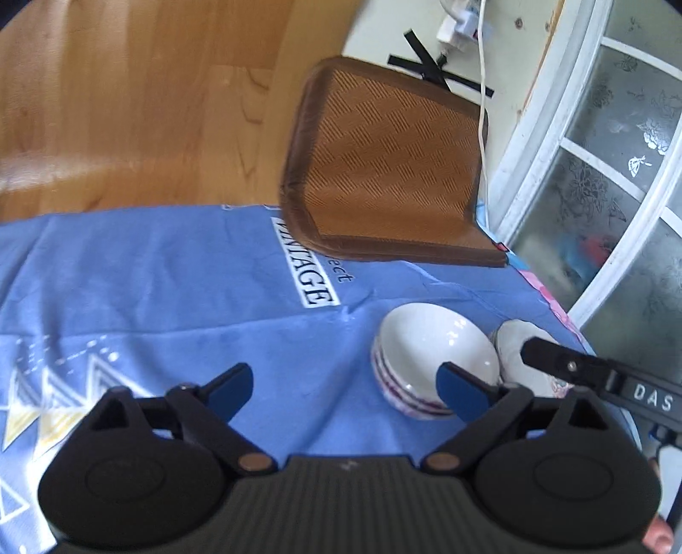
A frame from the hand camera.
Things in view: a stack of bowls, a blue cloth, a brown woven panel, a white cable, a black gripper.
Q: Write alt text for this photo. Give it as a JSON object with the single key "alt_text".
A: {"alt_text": "A black gripper with blue pads over a blue cloth, with white bowls and a brown woven panel nearby."}
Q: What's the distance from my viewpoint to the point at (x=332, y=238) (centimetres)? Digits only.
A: 37.3
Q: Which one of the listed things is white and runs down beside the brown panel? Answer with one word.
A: Cable
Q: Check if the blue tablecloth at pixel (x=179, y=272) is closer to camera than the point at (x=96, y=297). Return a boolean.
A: False
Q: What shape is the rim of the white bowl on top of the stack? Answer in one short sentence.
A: The rim of the bowl is round.
